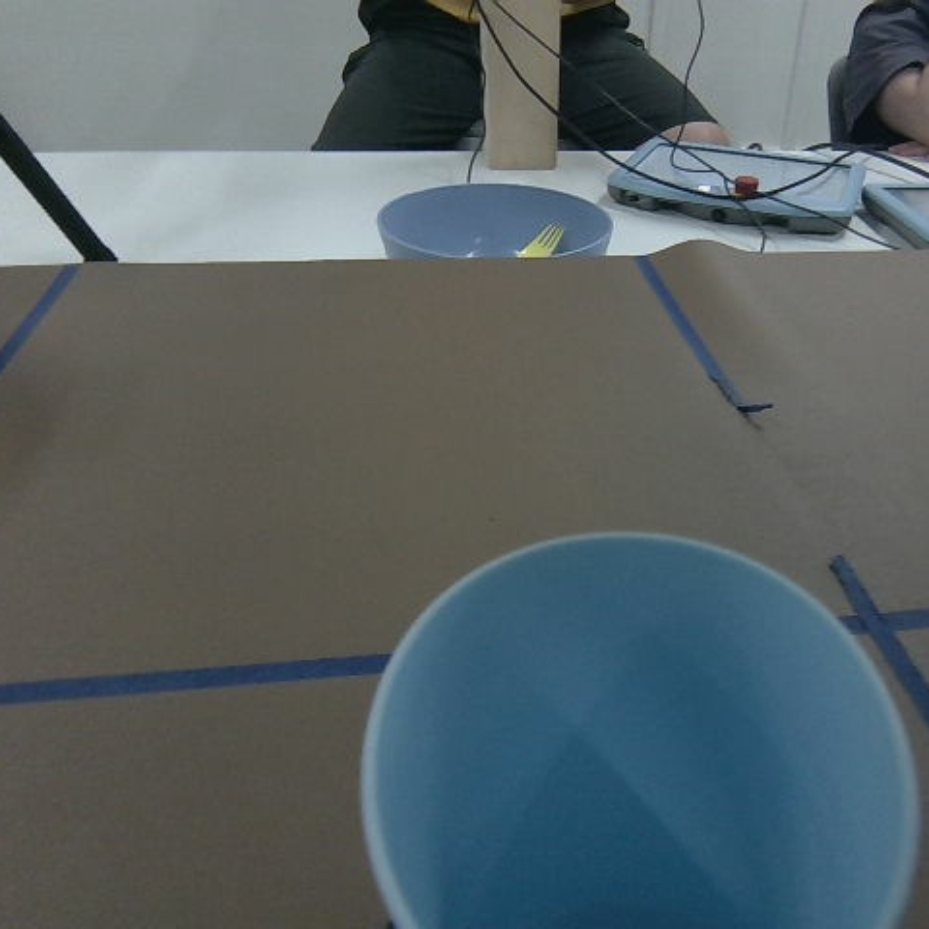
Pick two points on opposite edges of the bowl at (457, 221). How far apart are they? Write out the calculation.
Real size ≈ 19.5 cm
Edges: (378, 222), (610, 219)
Apparent size = √((610 − 378)² + (222 − 219)²) = 232 px
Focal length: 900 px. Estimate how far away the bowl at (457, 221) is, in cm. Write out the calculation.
Distance = focal length × real size / apparent size = 900 × 19.5 / 232 = 75.6 cm
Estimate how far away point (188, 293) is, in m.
0.586
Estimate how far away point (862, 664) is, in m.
0.162
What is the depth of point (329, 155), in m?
1.216
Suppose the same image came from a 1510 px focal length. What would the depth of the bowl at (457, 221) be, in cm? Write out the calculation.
Distance = focal length × real size / apparent size = 1510 × 19.5 / 232 = 126.9 cm
